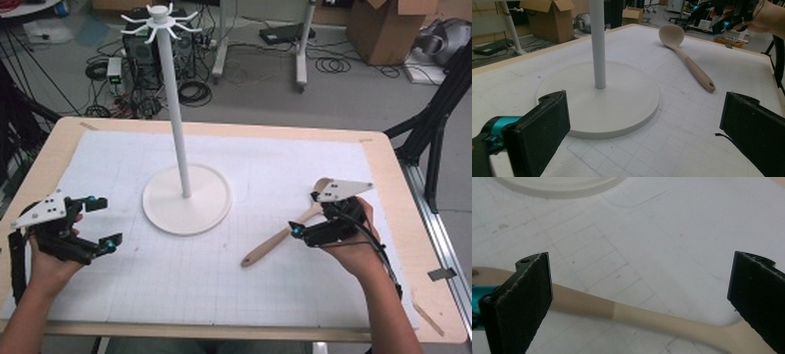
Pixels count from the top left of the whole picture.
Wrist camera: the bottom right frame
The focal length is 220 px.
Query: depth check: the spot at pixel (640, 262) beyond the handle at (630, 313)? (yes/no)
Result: Yes.
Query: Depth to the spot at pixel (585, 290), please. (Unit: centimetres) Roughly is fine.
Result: It's 19 centimetres away.
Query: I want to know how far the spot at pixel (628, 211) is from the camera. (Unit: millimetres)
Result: Roughly 249 millimetres from the viewpoint.
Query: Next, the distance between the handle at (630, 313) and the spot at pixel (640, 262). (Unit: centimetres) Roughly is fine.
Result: Somewhere around 6 centimetres.
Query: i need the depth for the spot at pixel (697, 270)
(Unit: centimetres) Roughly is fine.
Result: The camera is 22 centimetres from the spot at pixel (697, 270).
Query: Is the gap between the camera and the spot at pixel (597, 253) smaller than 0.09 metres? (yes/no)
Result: No.
